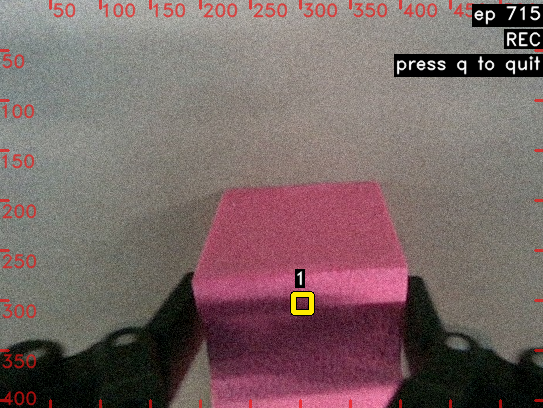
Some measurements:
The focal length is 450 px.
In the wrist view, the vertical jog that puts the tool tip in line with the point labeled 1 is 1.8 cm up.
